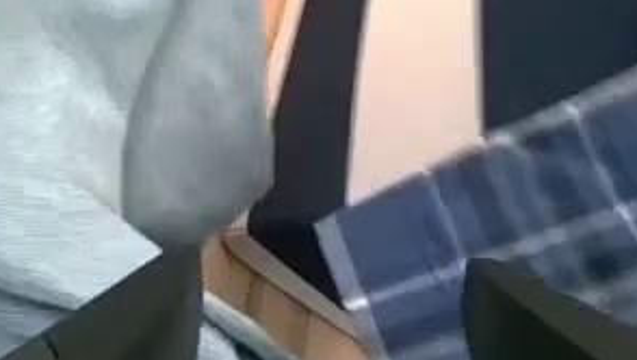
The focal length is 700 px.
Input: Depth-wise, how much farther is the spot at (395,152) than the spot at (183,278)?
Output: 19.6 cm
Input: How far back from the lens is the spot at (469,293)?
Output: 10.9 cm
Input: Answer this for the image: the spot at (362,42) closer to the camera than the spot at (271,298)? Write 1 for yes and 0 for no.
Output: 1
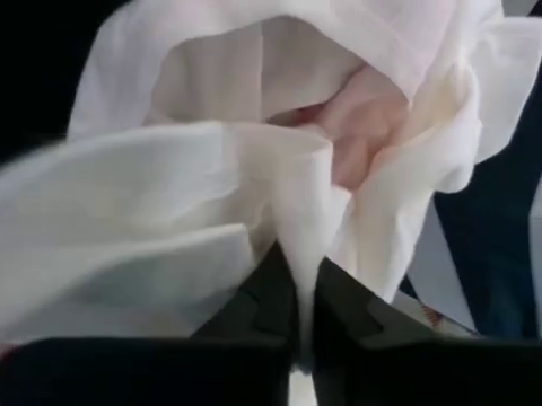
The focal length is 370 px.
Input: Depth-wise, how much farther is the spot at (465,84) than the spot at (29,273)?
Output: 2.0 cm
Input: How far back from the lens is the white shirt located at (178,193)?
Output: 10.5 cm
Input: Answer this for the image: the spot at (449,138) closer to the camera than the spot at (248,321)? Write 1 for yes and 0 for no.
Output: 0
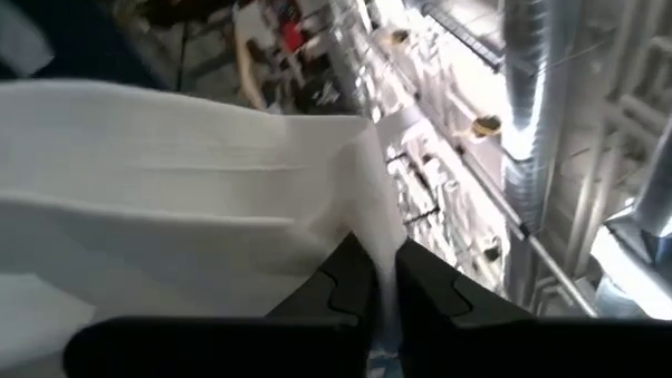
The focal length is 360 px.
Input: Depth-wise, how much farther is the spot at (34,56) than the spot at (383,230)?
Output: 17.4 cm
Input: How far back from the lens is the white shirt located at (361,225)?
Output: 10.0 cm
Input: Answer this for the image: the spot at (346,286) closer to the camera than the spot at (634,97)? Write 1 for yes and 0 for no.
Output: 1
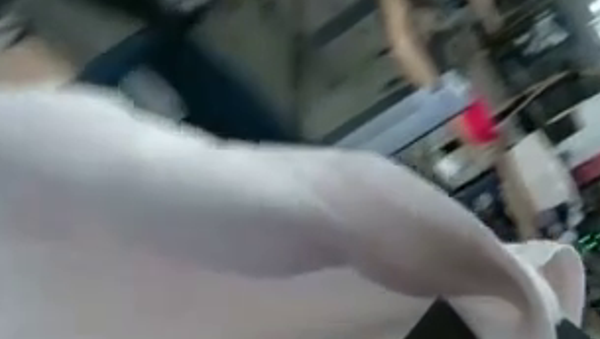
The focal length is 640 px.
Input: Depth-wise, how much farther is the spot at (412,6) than the spot at (250,129)?
Output: 253.7 cm
Input: How far back from the lens is the spot at (494,215)?
Output: 346.0 cm
Input: Answer this for the image: the spot at (536,286) closer to the camera than the spot at (404,312)? Write 1 for yes and 0 for no.
Output: 1
